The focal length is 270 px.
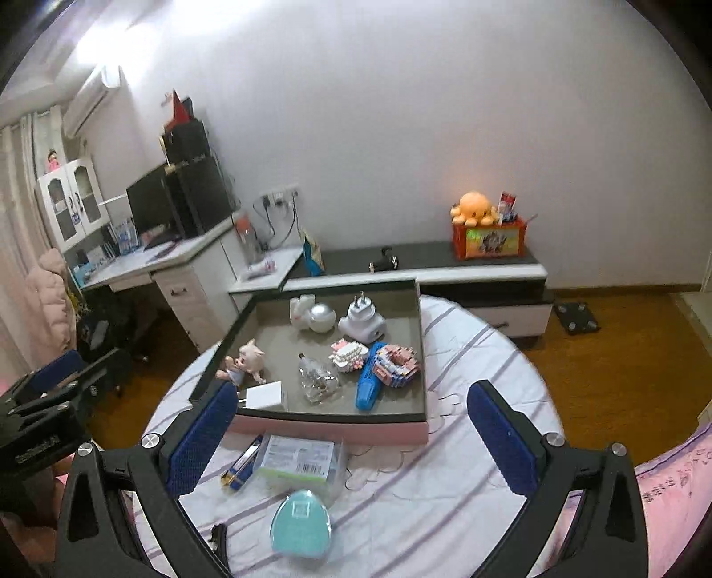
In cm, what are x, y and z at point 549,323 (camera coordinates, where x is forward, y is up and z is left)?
(121.1, -9.8, -108.0)

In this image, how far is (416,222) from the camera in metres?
1.293

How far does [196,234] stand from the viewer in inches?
45.68

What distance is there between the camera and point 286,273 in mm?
1265

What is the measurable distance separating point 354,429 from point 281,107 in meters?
1.378

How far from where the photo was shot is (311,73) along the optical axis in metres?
0.923

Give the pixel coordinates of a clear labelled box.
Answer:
(303, 463)

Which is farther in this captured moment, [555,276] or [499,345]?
[555,276]

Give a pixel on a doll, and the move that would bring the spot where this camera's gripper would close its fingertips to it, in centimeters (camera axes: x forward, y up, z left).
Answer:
[247,360], offset (21.8, -3.9, 14.0)

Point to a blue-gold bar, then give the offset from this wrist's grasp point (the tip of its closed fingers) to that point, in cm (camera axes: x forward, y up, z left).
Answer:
[243, 463], offset (11.7, -13.5, 11.8)

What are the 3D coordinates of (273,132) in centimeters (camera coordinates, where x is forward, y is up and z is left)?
(112.6, 85.3, 38.3)

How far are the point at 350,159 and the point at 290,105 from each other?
16.14 inches

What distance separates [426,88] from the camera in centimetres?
89.7

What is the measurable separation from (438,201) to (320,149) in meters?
0.621

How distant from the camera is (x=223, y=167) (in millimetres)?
1261

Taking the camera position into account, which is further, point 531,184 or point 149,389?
point 149,389

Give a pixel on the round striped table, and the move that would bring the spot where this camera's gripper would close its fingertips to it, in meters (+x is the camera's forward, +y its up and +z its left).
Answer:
(445,489), offset (0.073, -0.136, -0.087)

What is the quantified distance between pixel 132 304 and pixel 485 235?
2.290m

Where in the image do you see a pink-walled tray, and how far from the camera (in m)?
(329,429), 0.249 m

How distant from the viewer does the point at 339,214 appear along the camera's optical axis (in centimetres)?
134.0

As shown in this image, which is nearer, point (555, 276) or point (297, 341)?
point (297, 341)

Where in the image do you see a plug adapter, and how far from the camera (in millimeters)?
(363,318), 365 millimeters

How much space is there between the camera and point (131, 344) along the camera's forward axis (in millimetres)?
1458
